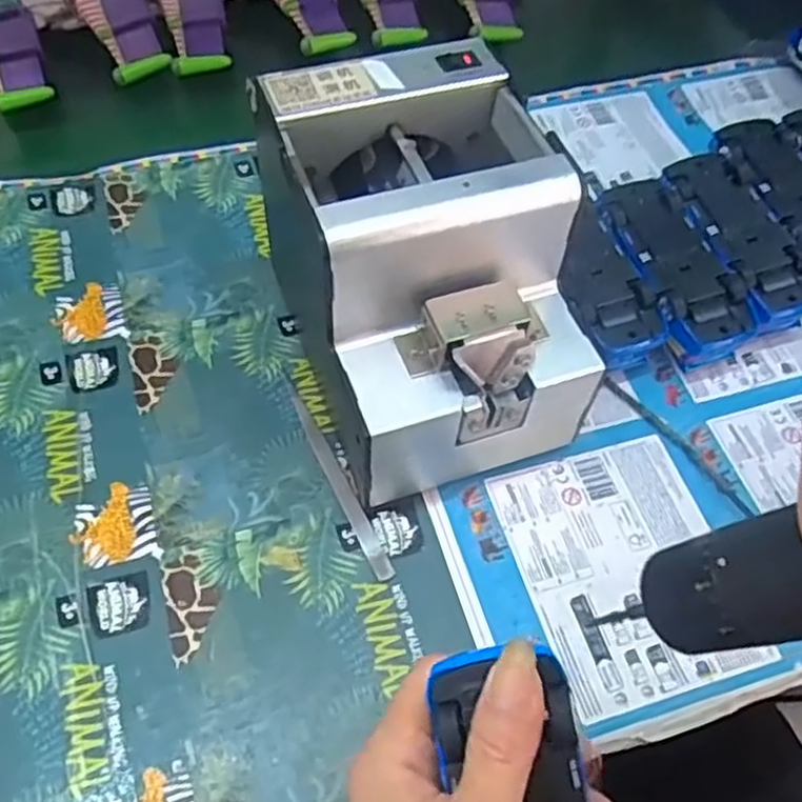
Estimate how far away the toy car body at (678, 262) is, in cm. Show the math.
Opposite edges: (637, 181), (729, 354)
Real span ~ 12.3 cm
Apparent span = sqrt((729 - 637)**2 + (354 - 181)**2) = 196 px
Focal length ~ 760 px
Distance from the camera = focal length * real span / apparent span = 760 * 12.3 / 196 = 47.7 cm
